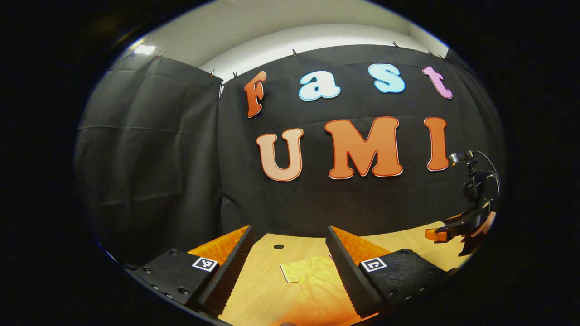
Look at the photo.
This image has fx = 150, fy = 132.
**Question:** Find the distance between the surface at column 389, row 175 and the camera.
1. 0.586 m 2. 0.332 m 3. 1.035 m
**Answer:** 1.

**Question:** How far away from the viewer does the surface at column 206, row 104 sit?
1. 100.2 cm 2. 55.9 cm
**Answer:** 1.

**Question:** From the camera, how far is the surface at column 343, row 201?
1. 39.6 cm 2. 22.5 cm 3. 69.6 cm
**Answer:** 3.

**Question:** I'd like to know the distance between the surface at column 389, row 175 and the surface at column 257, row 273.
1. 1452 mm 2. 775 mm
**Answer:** 2.

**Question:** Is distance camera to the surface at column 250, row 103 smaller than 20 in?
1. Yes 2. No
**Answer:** 2.

